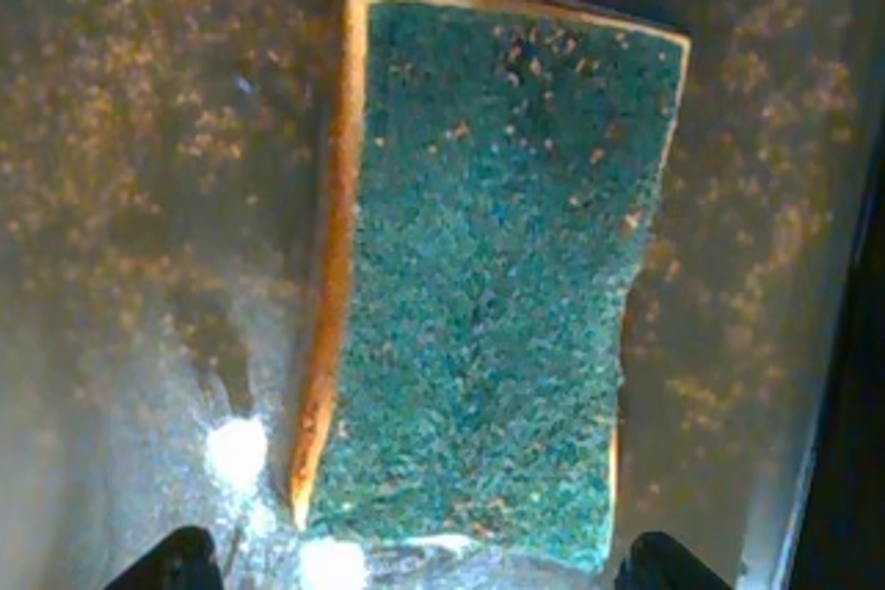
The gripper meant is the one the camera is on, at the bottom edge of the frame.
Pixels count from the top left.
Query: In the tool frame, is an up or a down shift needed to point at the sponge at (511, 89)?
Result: Up.
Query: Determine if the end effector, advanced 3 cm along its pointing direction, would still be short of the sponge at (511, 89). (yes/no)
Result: Yes.
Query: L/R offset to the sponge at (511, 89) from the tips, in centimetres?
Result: 1.4 cm to the right.
